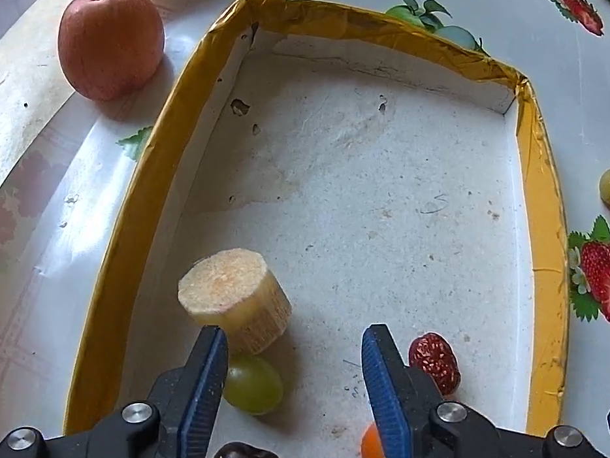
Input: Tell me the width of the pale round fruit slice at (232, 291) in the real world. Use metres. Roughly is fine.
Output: 0.04 metres
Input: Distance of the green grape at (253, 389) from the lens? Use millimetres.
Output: 147 millimetres
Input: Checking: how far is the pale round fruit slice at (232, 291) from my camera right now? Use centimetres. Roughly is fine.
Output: 15 centimetres
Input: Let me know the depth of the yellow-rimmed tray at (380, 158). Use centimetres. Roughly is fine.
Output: 22 centimetres
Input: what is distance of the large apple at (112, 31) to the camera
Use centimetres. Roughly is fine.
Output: 19 centimetres
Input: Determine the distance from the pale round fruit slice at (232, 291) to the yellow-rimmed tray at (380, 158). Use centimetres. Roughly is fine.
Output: 12 centimetres
